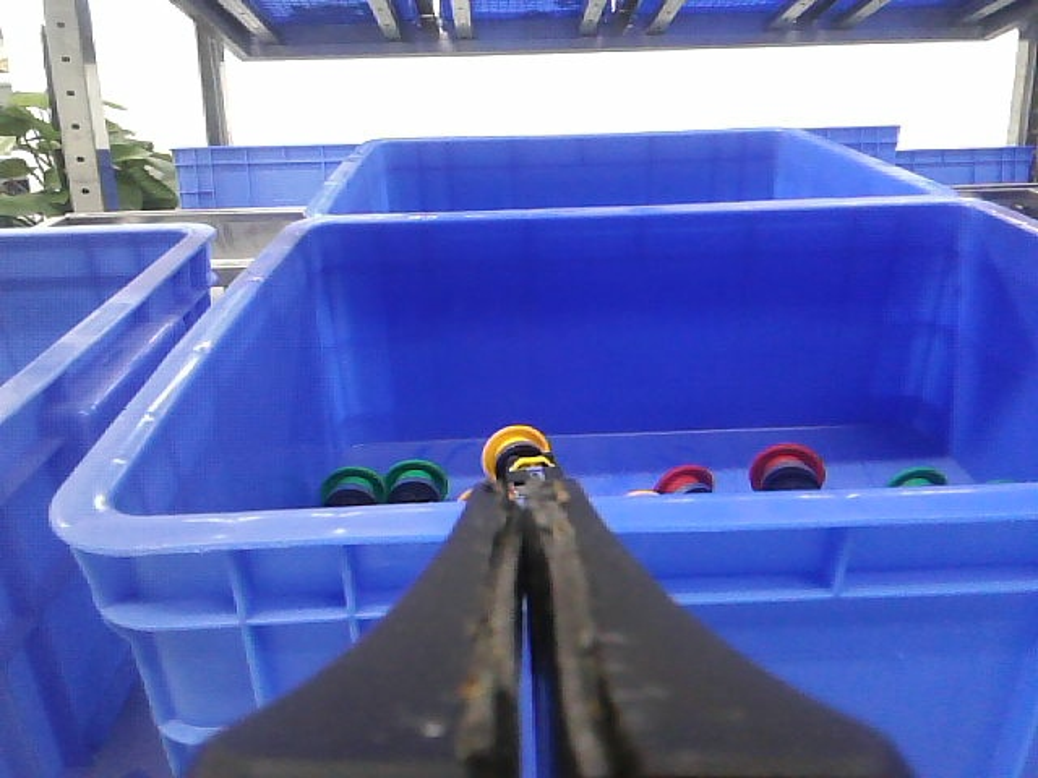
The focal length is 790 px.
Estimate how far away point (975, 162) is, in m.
1.554
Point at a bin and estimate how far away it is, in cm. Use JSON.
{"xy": [213, 524], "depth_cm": 20.9}
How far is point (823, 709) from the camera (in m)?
0.062
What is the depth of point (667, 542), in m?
0.216
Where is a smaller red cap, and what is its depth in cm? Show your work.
Location: (686, 478)
Endpoints: (660, 478), (712, 478)
Size in pixels = 712 − 660 = 52 px
Real size ≈ 3.0 cm
Depth = focal length × real size ÷ size in pixels = 790 × 3.0 ÷ 52 = 45.6 cm
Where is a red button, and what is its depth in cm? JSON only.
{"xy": [787, 469], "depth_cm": 41.4}
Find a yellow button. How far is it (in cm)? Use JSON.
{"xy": [516, 448], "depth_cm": 43.3}
